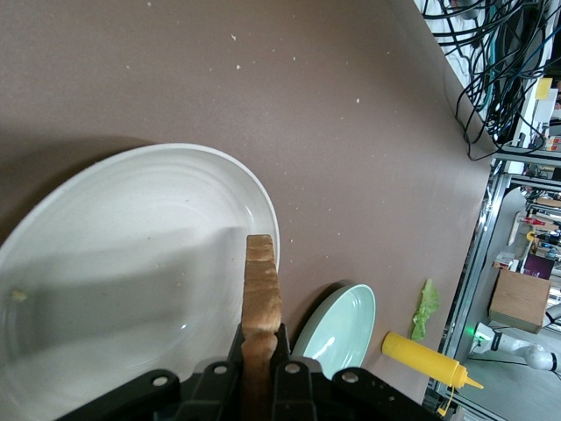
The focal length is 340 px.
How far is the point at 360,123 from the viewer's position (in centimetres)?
40.4

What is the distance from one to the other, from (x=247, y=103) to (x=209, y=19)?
0.205 feet

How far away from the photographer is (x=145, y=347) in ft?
0.76

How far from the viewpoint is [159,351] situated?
0.24 metres

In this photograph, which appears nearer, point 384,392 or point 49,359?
point 384,392

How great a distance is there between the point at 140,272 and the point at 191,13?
0.539 feet

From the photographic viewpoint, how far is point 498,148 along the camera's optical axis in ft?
3.83

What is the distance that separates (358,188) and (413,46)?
0.22 m

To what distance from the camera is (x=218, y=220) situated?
0.26m

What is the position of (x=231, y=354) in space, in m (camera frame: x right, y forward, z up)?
(-0.020, 0.130, -0.054)

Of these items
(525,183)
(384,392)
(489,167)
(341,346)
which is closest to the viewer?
(384,392)

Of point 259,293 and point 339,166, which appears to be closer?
point 259,293

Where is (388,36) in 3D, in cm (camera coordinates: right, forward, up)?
(12.7, 40.6, 21.4)

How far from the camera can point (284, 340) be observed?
0.470 feet

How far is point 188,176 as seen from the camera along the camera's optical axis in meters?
0.22

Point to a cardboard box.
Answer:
(518, 297)

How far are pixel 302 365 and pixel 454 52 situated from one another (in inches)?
25.92

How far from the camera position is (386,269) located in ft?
1.97
